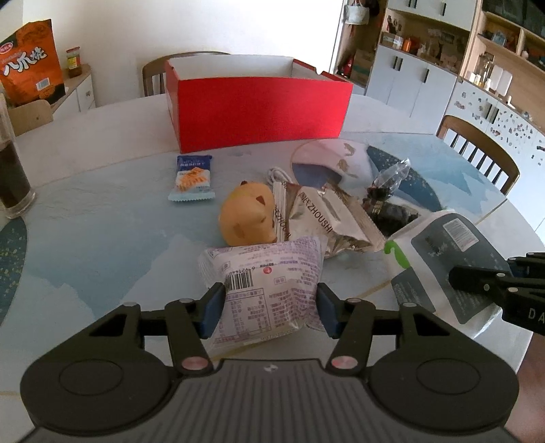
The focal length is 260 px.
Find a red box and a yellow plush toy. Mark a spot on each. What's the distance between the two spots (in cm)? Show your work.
Red box: at (224, 100), depth ≈ 29.9 cm
Yellow plush toy: at (248, 208), depth ≈ 19.9 cm
Offset in the image plane ≈ 15.6 cm
Depth offset = 29.9 − 19.9 = 10.0 cm
Straight-line distance = √(offset in the image plane² + depth offset²) = √(15.6² + 10.0²) = 18.5 cm
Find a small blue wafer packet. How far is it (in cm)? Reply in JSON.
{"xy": [191, 186], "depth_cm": 26.4}
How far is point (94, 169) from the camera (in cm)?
29.2
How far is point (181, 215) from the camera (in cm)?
25.1
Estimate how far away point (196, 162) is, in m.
0.297
